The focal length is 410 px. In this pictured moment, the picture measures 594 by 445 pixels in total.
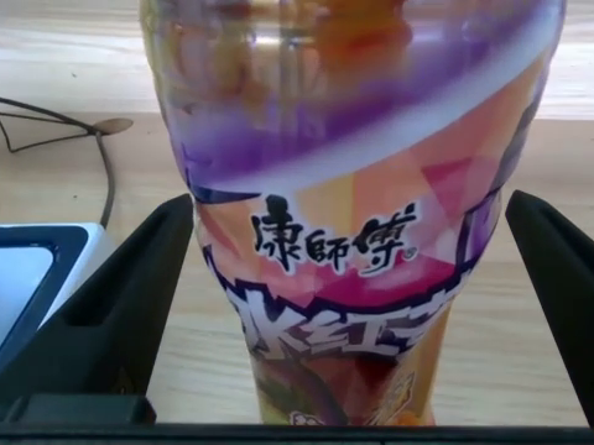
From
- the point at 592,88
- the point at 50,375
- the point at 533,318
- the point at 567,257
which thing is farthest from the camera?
the point at 592,88

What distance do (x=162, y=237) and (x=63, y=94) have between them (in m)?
0.500

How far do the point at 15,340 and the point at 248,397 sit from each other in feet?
0.322

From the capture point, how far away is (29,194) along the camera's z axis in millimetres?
373

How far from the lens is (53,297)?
6.62 inches

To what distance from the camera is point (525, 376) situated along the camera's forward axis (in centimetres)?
18.6

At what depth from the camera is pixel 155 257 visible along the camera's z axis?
96 mm

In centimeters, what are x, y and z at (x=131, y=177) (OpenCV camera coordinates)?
(-15.0, -4.1, 37.8)

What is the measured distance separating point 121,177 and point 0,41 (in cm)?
26.4

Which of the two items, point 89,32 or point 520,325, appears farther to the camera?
point 89,32

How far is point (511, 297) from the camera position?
22.3 centimetres

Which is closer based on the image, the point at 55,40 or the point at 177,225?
the point at 177,225

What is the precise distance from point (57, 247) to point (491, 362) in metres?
0.213

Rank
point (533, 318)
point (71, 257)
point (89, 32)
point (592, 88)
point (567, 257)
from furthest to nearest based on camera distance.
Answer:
point (89, 32)
point (592, 88)
point (533, 318)
point (71, 257)
point (567, 257)

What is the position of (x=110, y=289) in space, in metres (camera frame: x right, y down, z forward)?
(-0.039, 0.014, 0.087)

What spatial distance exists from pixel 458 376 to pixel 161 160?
0.324 metres

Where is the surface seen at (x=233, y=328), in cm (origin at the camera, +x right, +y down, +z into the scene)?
(-3.5, 5.9, 22.8)

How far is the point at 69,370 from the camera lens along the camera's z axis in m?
0.068

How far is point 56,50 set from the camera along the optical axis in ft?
1.551

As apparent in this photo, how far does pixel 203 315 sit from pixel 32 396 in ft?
0.585

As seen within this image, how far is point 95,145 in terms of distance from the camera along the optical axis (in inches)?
17.43

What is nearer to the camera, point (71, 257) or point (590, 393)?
point (590, 393)

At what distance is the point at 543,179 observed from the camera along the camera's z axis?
0.308m
